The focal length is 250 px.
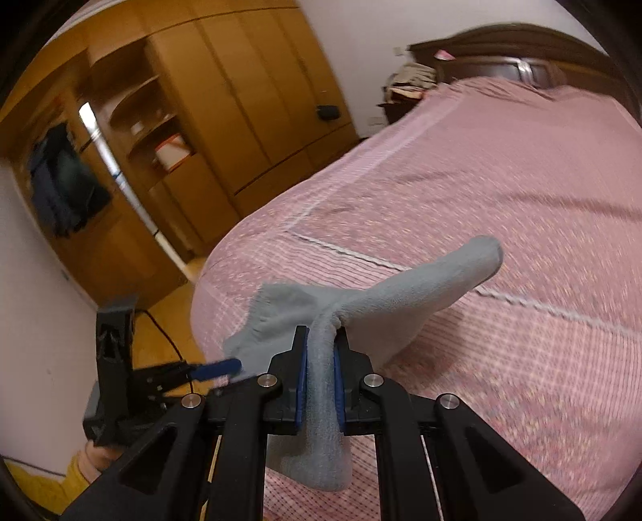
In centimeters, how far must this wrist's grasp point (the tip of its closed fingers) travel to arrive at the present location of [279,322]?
16.7

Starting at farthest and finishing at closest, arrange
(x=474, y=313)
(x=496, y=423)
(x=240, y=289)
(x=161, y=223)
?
(x=161, y=223), (x=240, y=289), (x=474, y=313), (x=496, y=423)

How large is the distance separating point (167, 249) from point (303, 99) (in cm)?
172.3

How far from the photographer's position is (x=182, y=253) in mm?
1824

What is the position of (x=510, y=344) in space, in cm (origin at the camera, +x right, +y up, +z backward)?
(16.8, -6.7, -16.0)

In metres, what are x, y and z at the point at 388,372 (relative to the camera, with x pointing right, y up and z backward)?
(0.061, -0.091, -0.198)

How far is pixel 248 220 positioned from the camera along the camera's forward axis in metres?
0.568

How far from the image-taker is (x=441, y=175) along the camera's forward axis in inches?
15.84

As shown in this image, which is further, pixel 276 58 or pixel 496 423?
pixel 276 58

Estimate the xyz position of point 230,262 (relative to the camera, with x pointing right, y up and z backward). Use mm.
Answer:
(-178, 13, -475)

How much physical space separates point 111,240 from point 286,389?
6.471 feet

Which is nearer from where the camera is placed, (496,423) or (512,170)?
(496,423)

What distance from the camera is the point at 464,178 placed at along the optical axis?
365 mm

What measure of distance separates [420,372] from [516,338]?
0.095m

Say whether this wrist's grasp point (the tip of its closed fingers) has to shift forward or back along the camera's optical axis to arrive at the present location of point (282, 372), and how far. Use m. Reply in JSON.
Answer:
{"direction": "back", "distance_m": 0.043}

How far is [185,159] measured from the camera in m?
1.485

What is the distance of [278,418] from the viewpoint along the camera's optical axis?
0.211 feet

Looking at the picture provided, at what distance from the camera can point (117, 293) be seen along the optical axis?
58.49 inches

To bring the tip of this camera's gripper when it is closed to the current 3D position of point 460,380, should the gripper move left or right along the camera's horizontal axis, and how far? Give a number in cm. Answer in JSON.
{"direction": "right", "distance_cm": 11.4}

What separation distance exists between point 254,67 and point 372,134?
1356 mm

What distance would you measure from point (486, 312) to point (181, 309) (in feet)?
5.807

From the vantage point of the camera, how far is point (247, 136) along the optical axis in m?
1.673

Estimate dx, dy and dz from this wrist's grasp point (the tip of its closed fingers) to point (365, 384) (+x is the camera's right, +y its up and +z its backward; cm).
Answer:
(1.4, -0.2, 5.5)

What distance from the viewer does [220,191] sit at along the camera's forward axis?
1725mm

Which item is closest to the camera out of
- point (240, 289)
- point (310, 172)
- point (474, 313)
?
point (474, 313)

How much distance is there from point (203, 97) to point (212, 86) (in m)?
0.119

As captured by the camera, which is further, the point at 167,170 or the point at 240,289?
the point at 167,170
